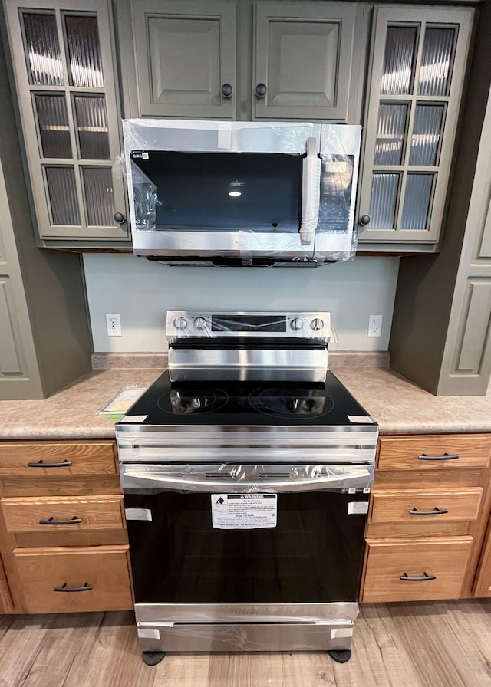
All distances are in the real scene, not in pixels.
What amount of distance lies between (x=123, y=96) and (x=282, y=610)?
1.88 metres

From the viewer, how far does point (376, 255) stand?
143 cm

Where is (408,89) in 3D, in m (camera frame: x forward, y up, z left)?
(1.05, 0.90, -0.58)

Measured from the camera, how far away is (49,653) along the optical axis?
3.72ft

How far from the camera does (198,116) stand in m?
1.03

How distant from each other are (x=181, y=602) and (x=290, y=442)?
2.36ft

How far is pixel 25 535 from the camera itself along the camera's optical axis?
1067 millimetres

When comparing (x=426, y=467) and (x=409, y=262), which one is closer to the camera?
(x=426, y=467)

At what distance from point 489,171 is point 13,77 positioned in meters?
1.67

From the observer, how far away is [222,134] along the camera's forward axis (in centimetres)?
96

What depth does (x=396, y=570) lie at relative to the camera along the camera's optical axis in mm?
1144

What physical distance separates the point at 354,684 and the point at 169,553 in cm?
80

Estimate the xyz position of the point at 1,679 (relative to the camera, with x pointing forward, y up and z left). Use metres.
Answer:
(1.06, -1.20, 0.87)

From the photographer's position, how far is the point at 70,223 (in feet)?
3.70

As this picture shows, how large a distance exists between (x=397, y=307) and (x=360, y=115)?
0.86 m

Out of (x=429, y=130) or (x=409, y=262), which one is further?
(x=409, y=262)

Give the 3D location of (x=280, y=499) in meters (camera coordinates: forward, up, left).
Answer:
(0.95, -0.50, -0.11)

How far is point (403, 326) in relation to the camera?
1.46 meters

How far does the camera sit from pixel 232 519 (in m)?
0.96

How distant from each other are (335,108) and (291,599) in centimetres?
173
